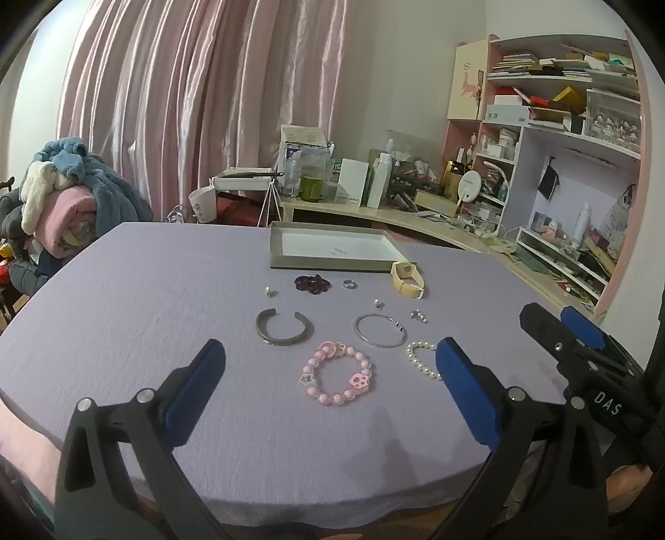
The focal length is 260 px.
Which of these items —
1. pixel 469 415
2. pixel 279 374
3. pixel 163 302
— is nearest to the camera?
pixel 469 415

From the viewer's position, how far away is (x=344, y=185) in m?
1.004

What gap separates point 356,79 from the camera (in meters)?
1.041

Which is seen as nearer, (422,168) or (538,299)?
(538,299)

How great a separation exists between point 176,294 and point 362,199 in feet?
2.910

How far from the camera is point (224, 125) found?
1010mm

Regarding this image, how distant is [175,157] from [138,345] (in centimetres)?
111.5

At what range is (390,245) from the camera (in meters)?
0.634

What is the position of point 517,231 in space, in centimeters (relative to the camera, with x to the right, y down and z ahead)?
(87.8, -19.1, 96.4)

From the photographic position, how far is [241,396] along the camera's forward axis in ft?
0.725

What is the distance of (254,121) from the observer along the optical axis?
3.292 ft

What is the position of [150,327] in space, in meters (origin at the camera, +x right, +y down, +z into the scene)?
(-0.238, 0.074, 0.268)

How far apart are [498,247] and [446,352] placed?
101.4 cm

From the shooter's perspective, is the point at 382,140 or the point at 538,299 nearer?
the point at 538,299

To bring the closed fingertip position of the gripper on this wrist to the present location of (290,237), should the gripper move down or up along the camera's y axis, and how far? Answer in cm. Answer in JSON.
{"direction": "up", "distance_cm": 11.4}

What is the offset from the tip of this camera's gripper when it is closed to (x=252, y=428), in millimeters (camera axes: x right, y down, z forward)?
(-71, 108, 61)

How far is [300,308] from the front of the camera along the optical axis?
366 millimetres

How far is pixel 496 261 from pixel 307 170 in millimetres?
764

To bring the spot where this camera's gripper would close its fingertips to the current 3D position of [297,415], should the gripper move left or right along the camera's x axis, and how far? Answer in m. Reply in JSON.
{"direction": "left", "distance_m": 0.032}

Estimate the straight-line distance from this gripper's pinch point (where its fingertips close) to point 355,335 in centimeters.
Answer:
21.0

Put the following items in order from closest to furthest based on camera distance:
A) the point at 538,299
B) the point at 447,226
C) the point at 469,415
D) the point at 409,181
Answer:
the point at 469,415, the point at 538,299, the point at 447,226, the point at 409,181

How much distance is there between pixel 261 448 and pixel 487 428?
7.50 inches

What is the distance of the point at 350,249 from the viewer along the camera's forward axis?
58.5 centimetres

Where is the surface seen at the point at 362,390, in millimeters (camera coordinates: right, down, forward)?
(32, 124, 245)

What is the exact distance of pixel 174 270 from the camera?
39.5cm

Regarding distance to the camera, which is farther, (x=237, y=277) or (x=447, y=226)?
(x=447, y=226)

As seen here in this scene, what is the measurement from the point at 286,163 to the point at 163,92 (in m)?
0.772
